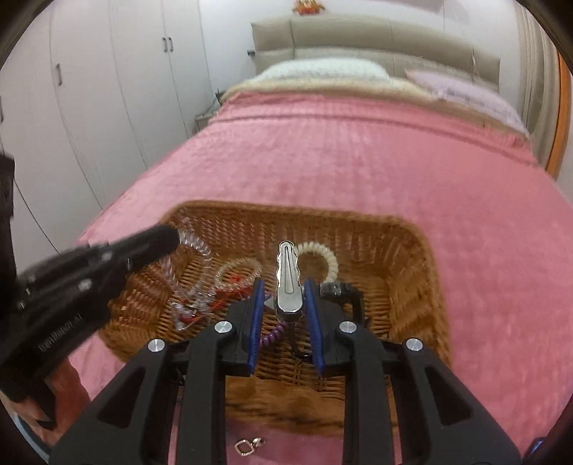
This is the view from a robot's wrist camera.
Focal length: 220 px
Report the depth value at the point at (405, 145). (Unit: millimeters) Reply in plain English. The point at (405, 145) appears at a camera distance of 499 millimeters.
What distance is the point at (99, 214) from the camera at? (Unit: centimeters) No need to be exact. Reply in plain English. The point at (99, 214) sits 39 centimeters from the camera.
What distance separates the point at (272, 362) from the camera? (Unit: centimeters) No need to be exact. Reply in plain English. The range from the camera to the point at (272, 362) is 16 centimeters.
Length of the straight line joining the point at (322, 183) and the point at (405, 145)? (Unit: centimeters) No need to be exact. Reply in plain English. In the real scene, the point at (322, 183) and the point at (405, 145) are separated by 32 centimeters, point to point.
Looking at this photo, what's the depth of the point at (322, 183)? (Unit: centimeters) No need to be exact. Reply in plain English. Relative to the camera, the point at (322, 183) sits at a depth of 37 centimeters.
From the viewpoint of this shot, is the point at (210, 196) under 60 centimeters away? Yes
